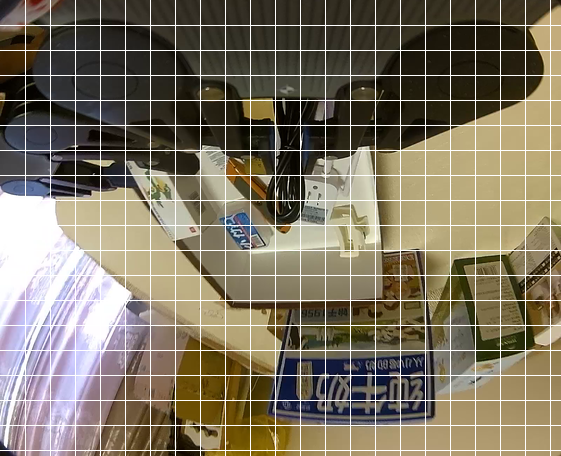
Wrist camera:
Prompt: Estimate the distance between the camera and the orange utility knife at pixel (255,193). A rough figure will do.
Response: 36 cm

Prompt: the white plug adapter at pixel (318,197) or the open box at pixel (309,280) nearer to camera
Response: the white plug adapter

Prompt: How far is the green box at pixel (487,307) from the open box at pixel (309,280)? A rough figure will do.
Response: 31 cm

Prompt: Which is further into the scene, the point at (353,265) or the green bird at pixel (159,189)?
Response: the point at (353,265)

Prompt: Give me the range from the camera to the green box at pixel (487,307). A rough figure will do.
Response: 33 cm

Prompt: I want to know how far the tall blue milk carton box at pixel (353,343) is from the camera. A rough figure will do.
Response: 34 cm

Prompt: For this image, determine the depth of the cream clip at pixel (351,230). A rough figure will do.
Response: 37 cm

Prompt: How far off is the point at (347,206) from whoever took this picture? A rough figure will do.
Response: 37 cm

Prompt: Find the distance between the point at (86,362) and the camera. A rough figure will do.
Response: 104 cm

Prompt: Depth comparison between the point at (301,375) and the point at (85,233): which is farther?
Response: the point at (85,233)

